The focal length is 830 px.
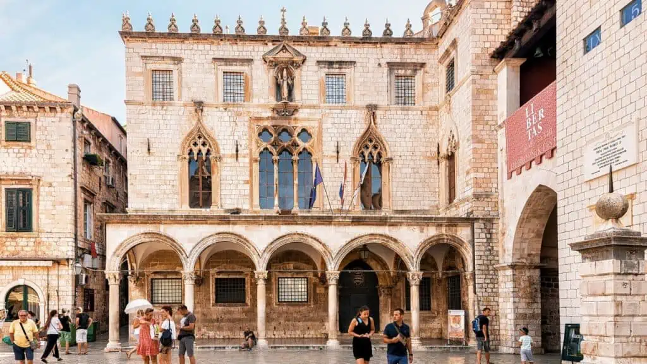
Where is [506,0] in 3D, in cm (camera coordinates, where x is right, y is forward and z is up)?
(612, 2775, 608)

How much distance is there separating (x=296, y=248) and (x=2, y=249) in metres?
10.5

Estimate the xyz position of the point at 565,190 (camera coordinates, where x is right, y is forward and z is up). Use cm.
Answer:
(602, 2066, -21)

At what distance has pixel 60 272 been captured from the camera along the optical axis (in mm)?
29984

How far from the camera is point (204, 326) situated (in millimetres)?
30859

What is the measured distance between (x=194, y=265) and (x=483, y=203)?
10115mm

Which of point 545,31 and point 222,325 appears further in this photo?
point 222,325

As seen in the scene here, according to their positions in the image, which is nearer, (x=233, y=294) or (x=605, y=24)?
(x=605, y=24)

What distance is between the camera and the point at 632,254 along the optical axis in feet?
41.2

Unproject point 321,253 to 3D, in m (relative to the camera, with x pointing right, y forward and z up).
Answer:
(-0.05, 27.59, -2.36)

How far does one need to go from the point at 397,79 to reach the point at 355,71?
1678 millimetres

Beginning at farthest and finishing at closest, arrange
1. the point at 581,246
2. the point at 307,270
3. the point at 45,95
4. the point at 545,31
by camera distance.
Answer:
the point at 45,95 > the point at 307,270 > the point at 545,31 > the point at 581,246

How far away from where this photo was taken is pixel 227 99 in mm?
31547

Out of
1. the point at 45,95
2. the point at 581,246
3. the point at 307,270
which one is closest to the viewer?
the point at 581,246

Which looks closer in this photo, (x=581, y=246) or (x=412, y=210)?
(x=581, y=246)

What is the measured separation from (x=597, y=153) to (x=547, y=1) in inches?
223

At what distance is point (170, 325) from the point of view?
17.0 meters

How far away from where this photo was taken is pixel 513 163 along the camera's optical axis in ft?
83.6

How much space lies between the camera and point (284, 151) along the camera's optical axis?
3162 centimetres

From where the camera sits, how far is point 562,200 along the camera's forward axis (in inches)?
822

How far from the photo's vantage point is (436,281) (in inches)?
1230

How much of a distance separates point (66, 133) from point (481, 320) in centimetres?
1764

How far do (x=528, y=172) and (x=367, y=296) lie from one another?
10.0 metres
